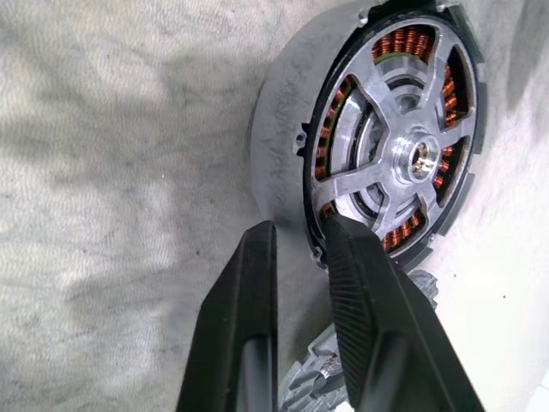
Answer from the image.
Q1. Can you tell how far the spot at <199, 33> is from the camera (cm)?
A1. 9.2 centimeters.

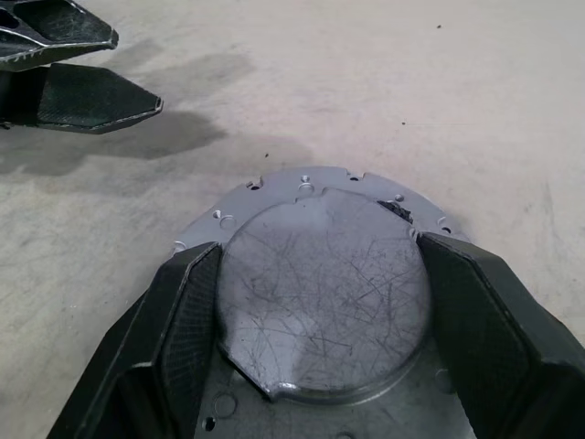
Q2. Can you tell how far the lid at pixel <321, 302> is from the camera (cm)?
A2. 9.1 centimeters.

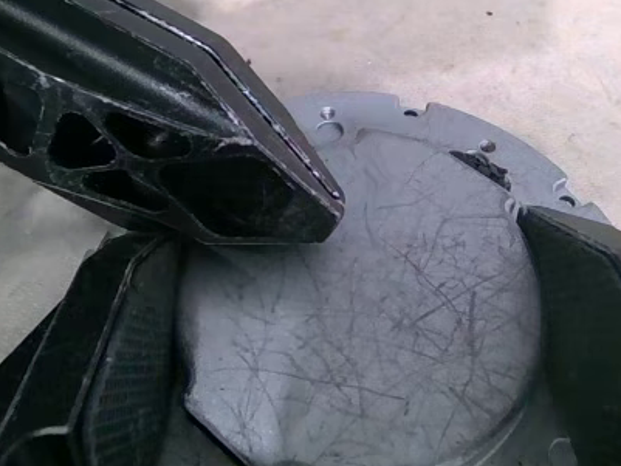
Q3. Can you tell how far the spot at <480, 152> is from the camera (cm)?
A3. 11.2 centimeters.

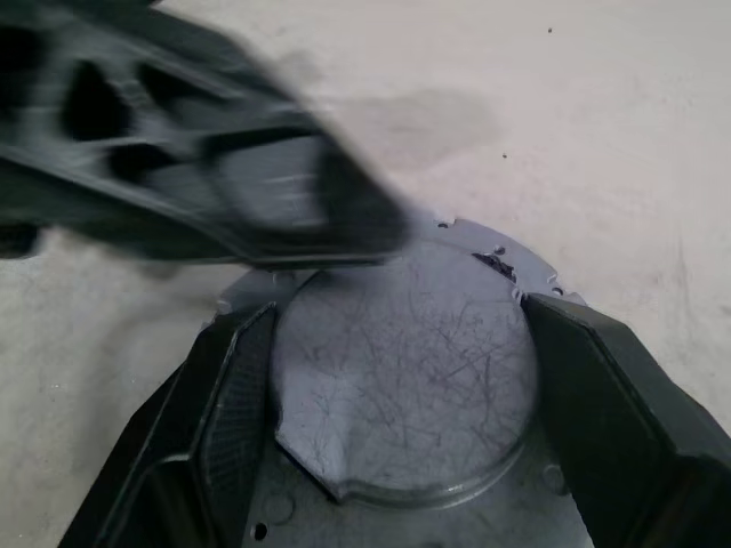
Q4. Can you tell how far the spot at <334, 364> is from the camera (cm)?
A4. 9.1 centimeters.

